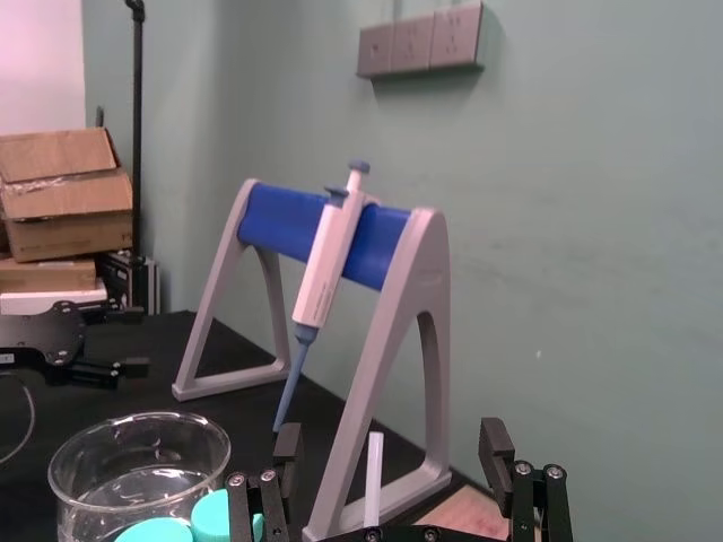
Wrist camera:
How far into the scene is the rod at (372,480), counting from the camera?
Approx. 20.1 cm
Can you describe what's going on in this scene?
A black-covered table against a pale green wall holds a grey and blue stand with a pipette hanging on it, and a clear glass dish near some turquoise-topped items. Black gripper fingers reach in from the bottom, and part of another robotic device is at the left. Cardboard boxes are stacked in the background.
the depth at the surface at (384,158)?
Approx. 86.9 cm
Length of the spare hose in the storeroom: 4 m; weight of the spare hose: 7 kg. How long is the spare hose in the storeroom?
4 m
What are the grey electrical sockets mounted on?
The pale green wall
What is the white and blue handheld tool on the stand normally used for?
Measuring and transferring small amounts of liquid
